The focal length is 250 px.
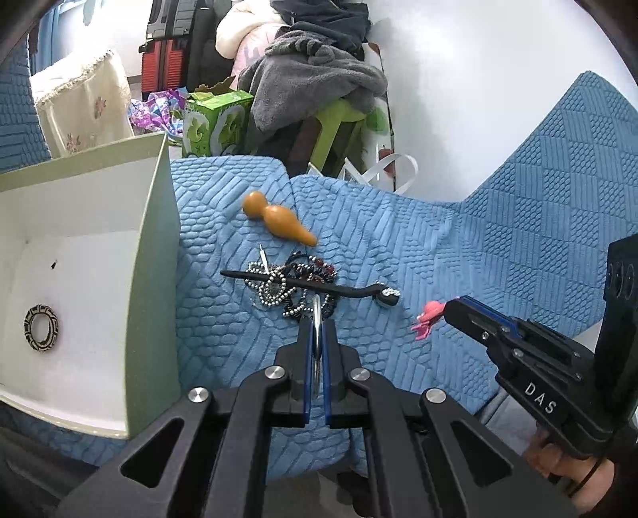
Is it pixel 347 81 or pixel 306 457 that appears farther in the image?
pixel 347 81

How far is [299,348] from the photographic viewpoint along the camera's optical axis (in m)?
0.096

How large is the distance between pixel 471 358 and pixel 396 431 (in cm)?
28.3

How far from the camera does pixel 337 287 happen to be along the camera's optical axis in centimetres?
21.6

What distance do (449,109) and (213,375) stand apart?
0.733m

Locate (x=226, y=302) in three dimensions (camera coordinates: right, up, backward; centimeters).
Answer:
(-7.5, -3.4, -19.5)

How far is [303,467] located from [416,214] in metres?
0.379

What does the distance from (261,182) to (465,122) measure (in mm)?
538

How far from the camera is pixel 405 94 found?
607mm

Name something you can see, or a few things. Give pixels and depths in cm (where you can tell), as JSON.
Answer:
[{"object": "pale green box", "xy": [152, 279], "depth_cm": 10.7}, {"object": "black hair stick", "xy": [320, 287], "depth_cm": 21.0}, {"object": "orange gourd pendant", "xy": [279, 219], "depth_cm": 23.0}, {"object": "patterned ring", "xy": [41, 333]}]

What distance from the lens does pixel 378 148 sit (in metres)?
0.672

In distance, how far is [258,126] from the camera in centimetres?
54.4

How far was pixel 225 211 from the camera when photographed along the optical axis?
0.236 meters

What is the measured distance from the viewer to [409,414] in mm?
60

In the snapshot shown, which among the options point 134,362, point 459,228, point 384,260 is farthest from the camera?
point 459,228

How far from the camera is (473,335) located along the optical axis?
123 millimetres

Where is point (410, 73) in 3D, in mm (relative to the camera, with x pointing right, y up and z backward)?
(302, 601, -561)

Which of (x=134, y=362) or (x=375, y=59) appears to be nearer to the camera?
(x=134, y=362)
